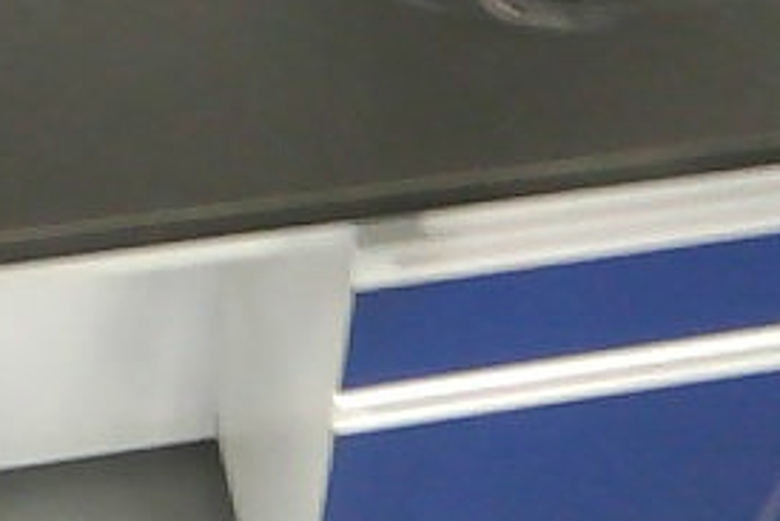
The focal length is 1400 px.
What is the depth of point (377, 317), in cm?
85.6
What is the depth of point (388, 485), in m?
0.994
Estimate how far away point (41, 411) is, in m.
1.444
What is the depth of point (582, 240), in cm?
83.8
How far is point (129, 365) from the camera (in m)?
1.410
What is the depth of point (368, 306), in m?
0.846
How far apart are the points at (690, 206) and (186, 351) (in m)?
0.652
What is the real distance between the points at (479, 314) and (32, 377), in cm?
63.0
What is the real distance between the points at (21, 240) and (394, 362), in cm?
28.3
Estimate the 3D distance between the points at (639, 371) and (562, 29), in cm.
24.6
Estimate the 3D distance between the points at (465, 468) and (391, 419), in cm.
9.0
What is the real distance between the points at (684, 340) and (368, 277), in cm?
25.1
